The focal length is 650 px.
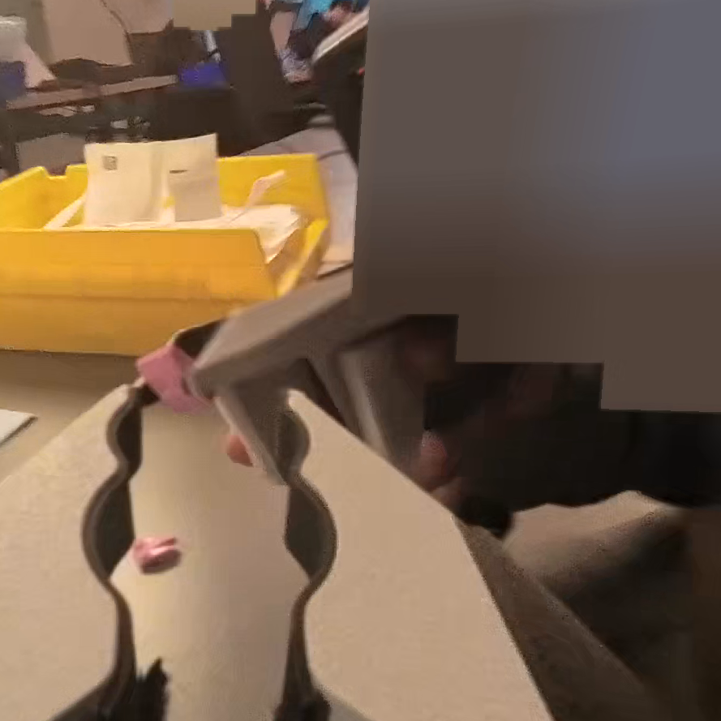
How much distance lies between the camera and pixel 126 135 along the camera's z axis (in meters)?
3.273

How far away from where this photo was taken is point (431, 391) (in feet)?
0.693

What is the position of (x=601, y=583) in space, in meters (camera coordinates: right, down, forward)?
(0.094, 0.093, 0.284)

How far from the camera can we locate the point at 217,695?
212mm

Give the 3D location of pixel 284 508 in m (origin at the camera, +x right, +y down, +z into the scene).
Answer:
(-0.040, 0.074, 0.320)

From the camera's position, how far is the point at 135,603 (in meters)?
0.250

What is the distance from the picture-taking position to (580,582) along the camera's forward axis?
0.283 metres

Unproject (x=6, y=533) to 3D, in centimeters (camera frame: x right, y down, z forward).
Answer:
(-5.0, 2.4, 8.1)

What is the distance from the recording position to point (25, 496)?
89 mm

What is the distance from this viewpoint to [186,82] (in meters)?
3.225

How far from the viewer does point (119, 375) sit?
1.507 ft

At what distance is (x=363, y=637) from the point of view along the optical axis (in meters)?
0.075
